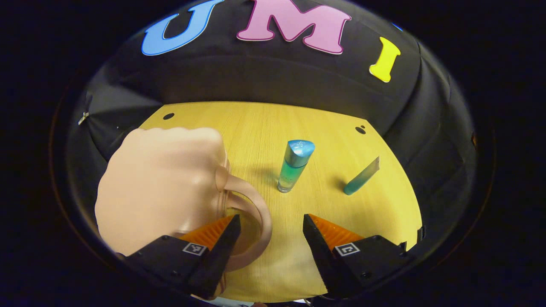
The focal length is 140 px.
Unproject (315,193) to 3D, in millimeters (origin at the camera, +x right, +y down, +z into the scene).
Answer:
(93, 99, 303)

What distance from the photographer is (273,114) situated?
0.52 metres

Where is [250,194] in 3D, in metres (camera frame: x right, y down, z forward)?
(-0.033, 0.055, 0.169)

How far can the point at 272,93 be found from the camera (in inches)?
20.66

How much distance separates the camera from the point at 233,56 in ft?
1.14

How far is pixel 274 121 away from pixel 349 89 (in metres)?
0.38

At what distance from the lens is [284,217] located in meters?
0.25

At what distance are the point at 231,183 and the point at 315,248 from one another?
133mm

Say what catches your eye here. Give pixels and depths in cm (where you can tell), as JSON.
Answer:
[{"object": "pale pink suitcase", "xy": [158, 187]}, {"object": "wooden table", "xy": [256, 123], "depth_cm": 46.1}, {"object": "teal tube", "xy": [360, 177], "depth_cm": 26.0}, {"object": "blue cap", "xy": [294, 164], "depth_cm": 20.6}]

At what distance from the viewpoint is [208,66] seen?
14.34 inches

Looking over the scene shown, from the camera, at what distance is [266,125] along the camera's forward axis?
45.9cm

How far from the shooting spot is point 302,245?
0.21m

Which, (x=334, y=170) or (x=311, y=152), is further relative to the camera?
(x=334, y=170)

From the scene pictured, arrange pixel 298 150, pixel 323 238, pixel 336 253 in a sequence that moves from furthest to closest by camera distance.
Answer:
pixel 298 150, pixel 323 238, pixel 336 253

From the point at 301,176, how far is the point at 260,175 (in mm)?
99

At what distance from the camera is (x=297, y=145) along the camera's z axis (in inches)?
7.68

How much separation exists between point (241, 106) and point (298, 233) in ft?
1.79

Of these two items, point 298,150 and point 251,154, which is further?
point 251,154
